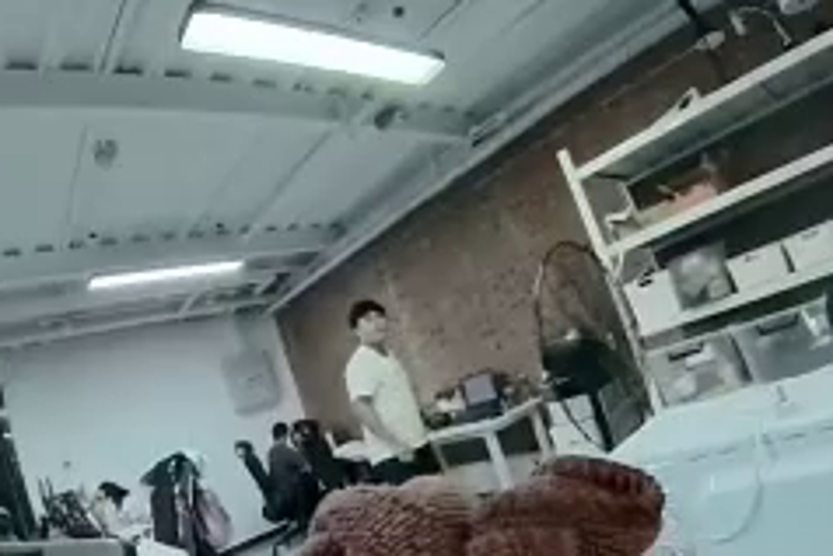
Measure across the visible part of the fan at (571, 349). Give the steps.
Physical size ≈ 29.9 cm
Edge pixels: (542, 360), (621, 332)
Apparent size = √((621 − 542)² + (360 − 332)²) = 84 px
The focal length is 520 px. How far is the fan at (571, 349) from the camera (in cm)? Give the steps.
Depth = focal length × physical size ÷ apparent size = 520 × 29.9 ÷ 84 = 185.1 cm
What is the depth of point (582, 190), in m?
2.532
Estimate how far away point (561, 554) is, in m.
0.086
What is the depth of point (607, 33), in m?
3.004
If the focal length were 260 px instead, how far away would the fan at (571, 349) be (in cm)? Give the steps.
Depth = focal length × physical size ÷ apparent size = 260 × 29.9 ÷ 84 = 92.5 cm
